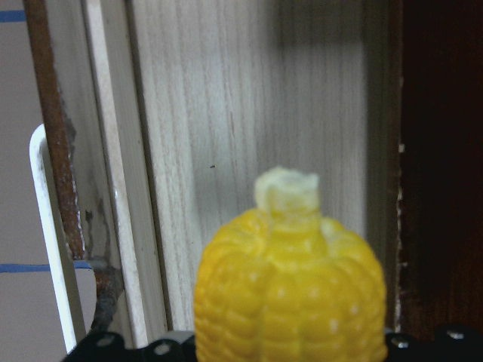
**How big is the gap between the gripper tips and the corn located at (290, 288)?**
58 millimeters

